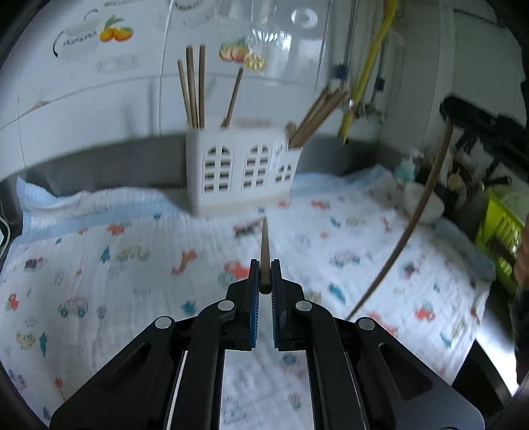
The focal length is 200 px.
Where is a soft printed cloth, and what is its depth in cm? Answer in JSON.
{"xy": [101, 263], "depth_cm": 19.9}
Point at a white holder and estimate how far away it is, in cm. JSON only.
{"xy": [237, 169], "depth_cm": 29.0}
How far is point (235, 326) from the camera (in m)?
0.071
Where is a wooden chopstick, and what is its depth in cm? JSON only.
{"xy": [181, 66], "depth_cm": 21.2}
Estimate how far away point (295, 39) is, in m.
0.304
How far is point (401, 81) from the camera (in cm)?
44.1
